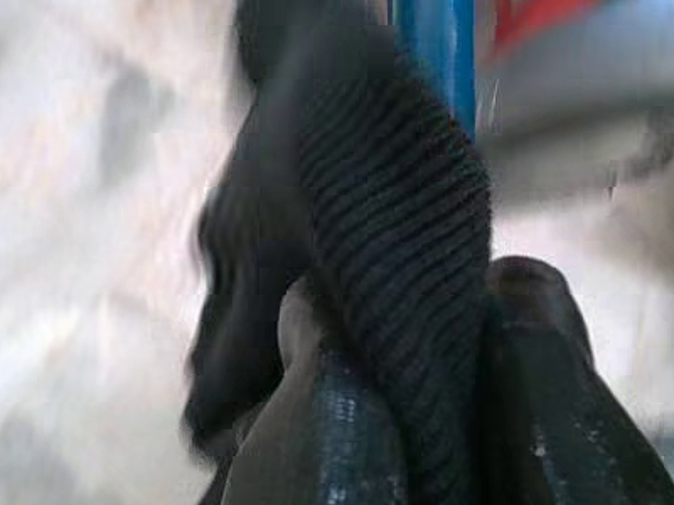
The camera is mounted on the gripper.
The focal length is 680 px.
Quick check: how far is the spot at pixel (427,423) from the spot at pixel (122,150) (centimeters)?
89.4 cm
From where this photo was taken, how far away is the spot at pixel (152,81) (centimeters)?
93.5 cm
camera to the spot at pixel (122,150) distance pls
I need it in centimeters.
89.5 cm
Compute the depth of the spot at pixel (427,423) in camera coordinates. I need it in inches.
2.4 in
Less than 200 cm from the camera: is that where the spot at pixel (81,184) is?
Yep
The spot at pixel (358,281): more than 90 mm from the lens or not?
Nope
